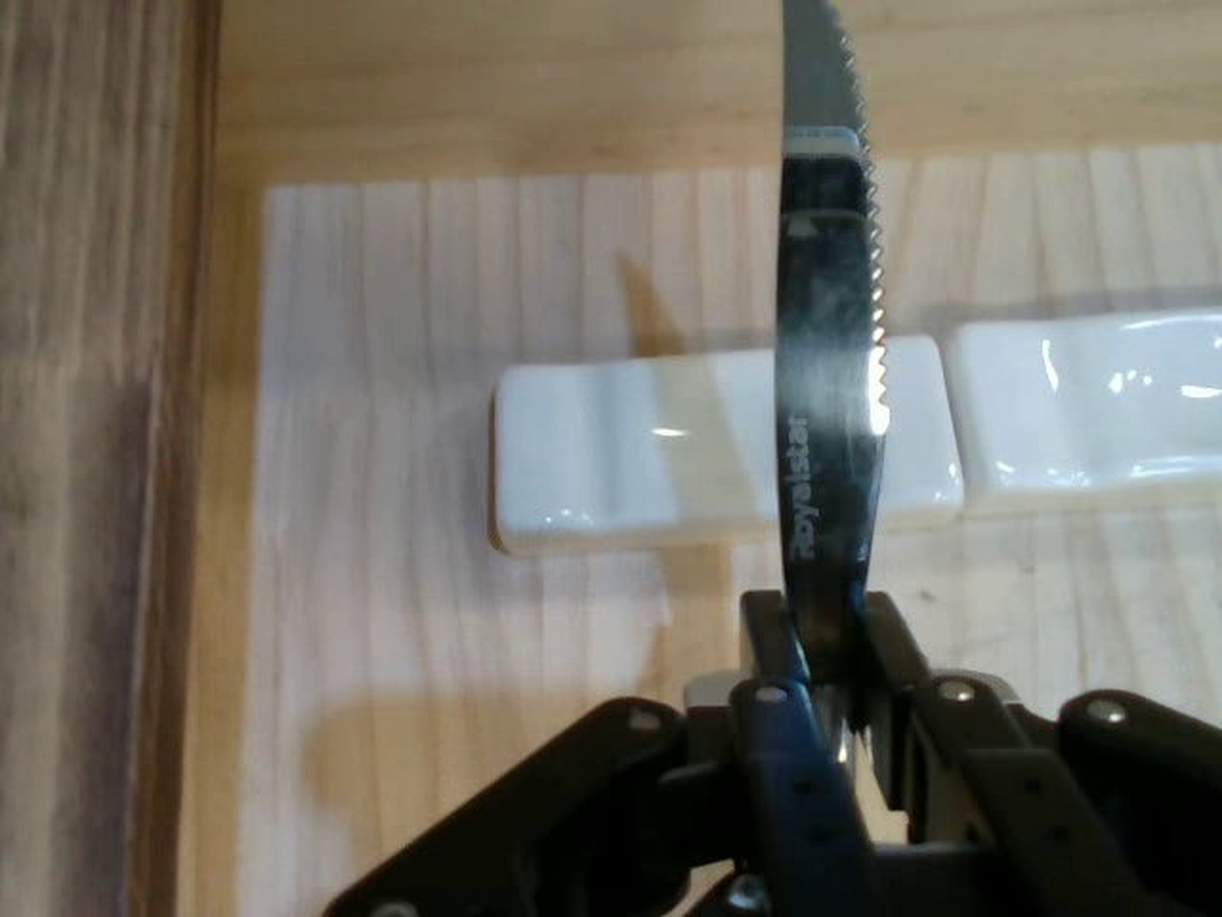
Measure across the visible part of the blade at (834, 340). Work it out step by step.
Physical span: about 1.4 cm
Endpoints: (778, 342), (881, 340)
Span in the image = sqrt((881 - 778)^2 + (342 - 340)^2) = 103 px
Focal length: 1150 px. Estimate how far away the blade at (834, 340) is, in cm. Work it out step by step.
Depth = focal length * physical span / span in the image = 1150 * 1.4 / 103 = 15.6 cm
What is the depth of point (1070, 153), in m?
0.307
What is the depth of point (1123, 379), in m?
0.270
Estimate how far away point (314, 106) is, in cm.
27.3
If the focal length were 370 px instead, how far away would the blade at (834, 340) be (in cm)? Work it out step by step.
Depth = focal length * physical span / span in the image = 370 * 1.4 / 103 = 5.0 cm
